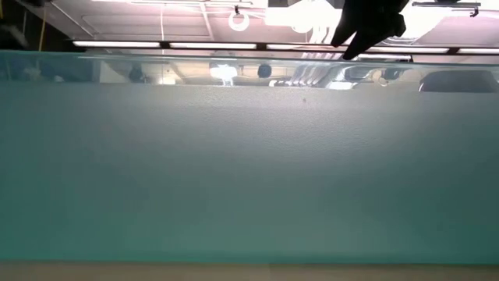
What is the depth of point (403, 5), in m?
0.356
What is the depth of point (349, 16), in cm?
34.1
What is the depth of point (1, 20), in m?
0.298
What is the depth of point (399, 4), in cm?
35.8
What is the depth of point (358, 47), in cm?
39.6
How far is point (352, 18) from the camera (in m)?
0.337
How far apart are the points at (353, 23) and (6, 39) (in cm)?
44.8
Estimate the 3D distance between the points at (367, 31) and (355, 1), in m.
0.072
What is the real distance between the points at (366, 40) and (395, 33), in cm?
5.4
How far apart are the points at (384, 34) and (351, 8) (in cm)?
8.4
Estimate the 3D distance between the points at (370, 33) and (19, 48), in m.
0.487
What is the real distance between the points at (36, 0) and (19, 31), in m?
0.075
